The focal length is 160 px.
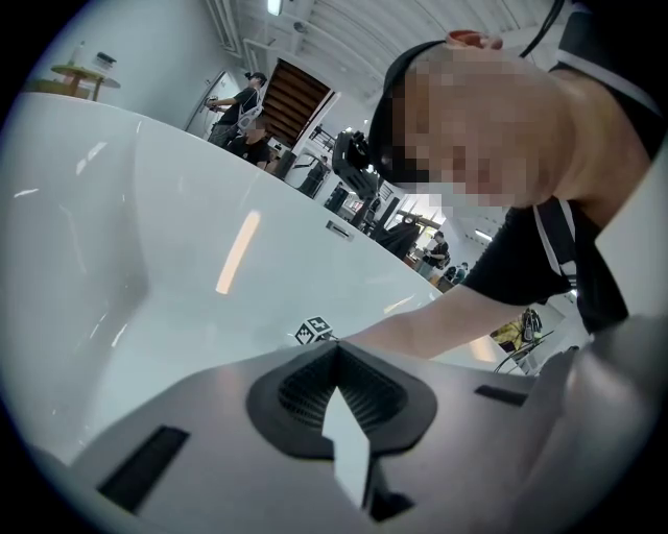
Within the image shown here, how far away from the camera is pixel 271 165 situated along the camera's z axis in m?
2.280

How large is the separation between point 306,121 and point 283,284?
12.692 ft

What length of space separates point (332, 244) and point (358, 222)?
120 mm

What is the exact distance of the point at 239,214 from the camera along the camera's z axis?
1.183ft

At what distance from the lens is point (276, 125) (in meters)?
2.657

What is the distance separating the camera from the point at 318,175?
8.945ft

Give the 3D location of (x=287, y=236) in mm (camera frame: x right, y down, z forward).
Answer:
(-135, -84, 427)

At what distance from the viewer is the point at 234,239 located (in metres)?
0.375

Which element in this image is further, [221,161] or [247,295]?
[247,295]

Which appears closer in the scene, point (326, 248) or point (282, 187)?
point (282, 187)

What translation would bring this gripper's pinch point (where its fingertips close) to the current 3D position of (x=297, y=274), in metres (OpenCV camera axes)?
(-0.124, -0.026, 0.365)

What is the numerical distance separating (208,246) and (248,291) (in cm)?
17.2

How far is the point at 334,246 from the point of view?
49.4 centimetres

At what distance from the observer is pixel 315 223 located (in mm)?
452

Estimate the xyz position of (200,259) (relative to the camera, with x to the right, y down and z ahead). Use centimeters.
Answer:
(-36.8, -1.9, 35.3)

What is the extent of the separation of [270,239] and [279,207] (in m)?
0.091

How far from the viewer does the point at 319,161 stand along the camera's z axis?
8.630ft

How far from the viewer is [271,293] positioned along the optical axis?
1.522 feet

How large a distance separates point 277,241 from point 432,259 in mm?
3076

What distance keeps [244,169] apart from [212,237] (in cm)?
19.6

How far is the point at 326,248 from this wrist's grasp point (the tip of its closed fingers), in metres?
0.390

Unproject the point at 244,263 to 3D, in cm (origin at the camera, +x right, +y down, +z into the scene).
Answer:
(-25.5, -0.8, 40.6)
